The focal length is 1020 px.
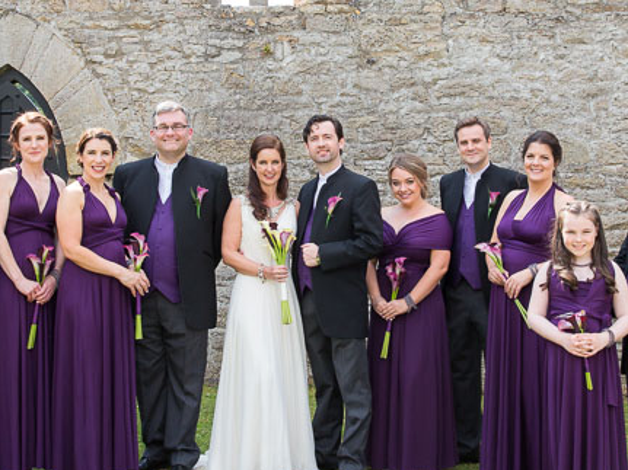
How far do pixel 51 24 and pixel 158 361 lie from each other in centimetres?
323

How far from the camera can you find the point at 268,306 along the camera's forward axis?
504 centimetres

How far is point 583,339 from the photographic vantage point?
13.9ft

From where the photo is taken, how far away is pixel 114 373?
4.86 meters

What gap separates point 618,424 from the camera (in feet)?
14.1

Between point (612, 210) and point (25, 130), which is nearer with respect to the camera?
point (25, 130)

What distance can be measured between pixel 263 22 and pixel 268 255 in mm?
2750

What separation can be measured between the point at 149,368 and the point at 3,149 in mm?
2943

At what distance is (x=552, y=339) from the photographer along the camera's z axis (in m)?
4.32

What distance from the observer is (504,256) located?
489 centimetres

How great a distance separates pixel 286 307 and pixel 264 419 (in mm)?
541

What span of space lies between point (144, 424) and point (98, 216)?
3.84 ft

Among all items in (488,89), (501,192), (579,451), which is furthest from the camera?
(488,89)

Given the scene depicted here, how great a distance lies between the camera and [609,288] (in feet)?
14.3

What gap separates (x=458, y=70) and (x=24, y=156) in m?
3.54

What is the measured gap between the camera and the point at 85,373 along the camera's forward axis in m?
4.76

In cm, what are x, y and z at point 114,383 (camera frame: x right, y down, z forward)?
(-93, 69, 486)

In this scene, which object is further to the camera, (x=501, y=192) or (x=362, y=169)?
(x=362, y=169)

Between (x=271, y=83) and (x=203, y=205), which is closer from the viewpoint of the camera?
(x=203, y=205)

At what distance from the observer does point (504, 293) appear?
16.0 feet

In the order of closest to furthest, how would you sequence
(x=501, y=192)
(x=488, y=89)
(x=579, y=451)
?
(x=579, y=451) → (x=501, y=192) → (x=488, y=89)

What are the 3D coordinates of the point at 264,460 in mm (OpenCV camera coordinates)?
(-236, 1067, 4985)

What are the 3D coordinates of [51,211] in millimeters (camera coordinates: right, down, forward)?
(-1232, -114, 4803)
